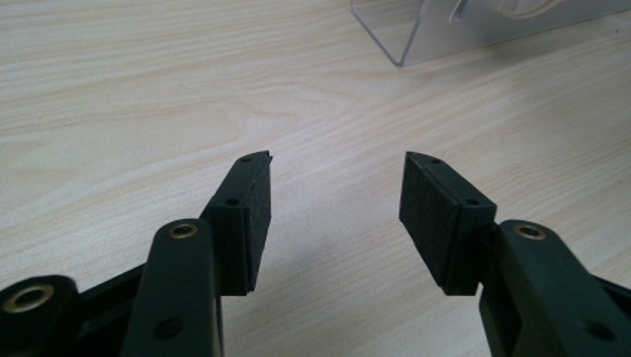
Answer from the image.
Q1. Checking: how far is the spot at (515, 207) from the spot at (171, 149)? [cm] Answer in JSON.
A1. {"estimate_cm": 16.8}

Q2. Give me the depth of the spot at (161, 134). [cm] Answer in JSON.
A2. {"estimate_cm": 15.5}

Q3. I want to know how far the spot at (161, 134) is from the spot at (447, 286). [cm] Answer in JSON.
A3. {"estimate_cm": 13.9}

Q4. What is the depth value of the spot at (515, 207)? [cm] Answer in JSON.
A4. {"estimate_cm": 15.7}

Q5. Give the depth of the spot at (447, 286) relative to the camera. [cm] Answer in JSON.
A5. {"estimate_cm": 8.2}

